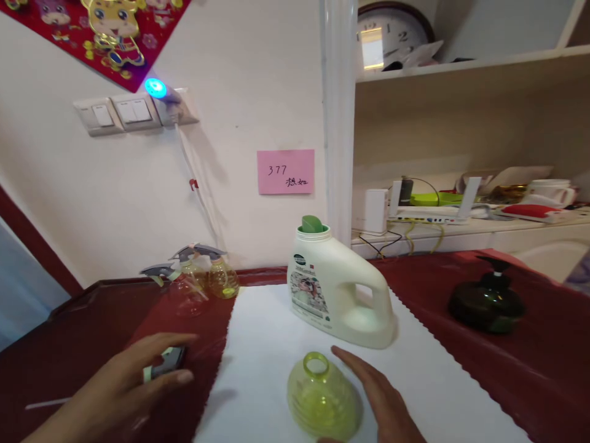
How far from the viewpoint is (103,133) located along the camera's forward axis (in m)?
0.38

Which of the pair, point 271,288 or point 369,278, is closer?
point 369,278

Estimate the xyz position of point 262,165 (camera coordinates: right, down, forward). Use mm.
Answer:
(-83, -181, 467)

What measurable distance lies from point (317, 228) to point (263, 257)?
0.33m

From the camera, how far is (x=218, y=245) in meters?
0.55

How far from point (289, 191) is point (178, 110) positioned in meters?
0.34

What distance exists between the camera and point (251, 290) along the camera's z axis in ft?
1.63

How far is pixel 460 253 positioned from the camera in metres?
0.68

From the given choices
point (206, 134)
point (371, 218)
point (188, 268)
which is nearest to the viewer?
point (206, 134)

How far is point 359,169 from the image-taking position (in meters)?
0.84

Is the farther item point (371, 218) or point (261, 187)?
point (371, 218)

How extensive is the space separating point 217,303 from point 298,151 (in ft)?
1.77

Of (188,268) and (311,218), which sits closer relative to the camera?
(311,218)

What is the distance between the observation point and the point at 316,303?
0.36 metres

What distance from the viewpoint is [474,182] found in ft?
2.10

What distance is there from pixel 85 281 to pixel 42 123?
2.053 ft

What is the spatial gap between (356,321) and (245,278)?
329 mm

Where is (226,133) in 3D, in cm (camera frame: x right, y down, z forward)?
(-16.0, -26.8, 42.5)

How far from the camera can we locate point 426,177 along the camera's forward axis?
36.67 inches

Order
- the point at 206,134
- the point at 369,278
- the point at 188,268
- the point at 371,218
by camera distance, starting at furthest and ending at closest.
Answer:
the point at 371,218
the point at 188,268
the point at 206,134
the point at 369,278

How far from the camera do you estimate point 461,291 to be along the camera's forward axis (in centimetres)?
43.0

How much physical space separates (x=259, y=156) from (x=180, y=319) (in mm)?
544

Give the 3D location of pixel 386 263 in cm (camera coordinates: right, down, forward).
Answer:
(25.8, 16.0, 62.0)
